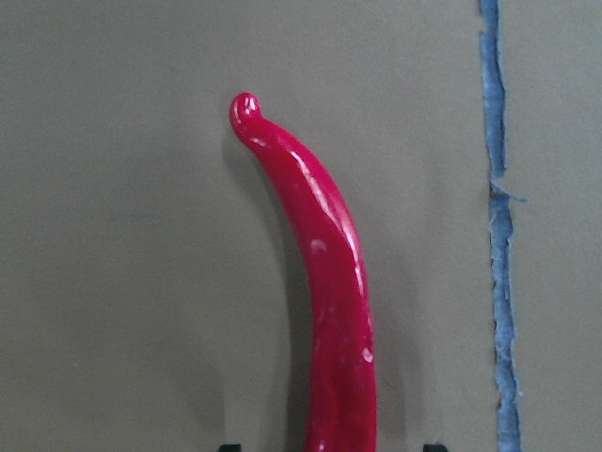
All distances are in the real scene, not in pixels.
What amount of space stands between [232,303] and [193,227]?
34mm

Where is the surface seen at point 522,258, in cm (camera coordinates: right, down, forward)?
(8.4, 1.1, 16.7)

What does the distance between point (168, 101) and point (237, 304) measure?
0.277 feet

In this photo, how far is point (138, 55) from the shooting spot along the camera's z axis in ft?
0.57

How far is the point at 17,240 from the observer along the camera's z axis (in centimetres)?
17.2

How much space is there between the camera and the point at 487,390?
165 mm

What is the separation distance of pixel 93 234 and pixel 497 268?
15.7cm

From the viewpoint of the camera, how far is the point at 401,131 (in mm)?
170

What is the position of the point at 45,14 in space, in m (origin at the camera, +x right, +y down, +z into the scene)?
(-0.103, -0.086, 0.174)

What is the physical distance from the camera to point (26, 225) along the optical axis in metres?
0.17

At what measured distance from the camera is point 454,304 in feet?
0.55

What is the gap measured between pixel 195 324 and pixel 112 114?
89 millimetres

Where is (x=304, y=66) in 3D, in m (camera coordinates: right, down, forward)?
(0.001, -0.064, 0.172)

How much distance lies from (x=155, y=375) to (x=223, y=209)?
69 millimetres

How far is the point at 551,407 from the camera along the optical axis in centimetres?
16.5

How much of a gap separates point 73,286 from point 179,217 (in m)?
0.05

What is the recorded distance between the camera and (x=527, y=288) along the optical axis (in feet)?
0.55

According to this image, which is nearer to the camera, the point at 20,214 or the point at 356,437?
the point at 356,437

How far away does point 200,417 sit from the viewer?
16.8cm
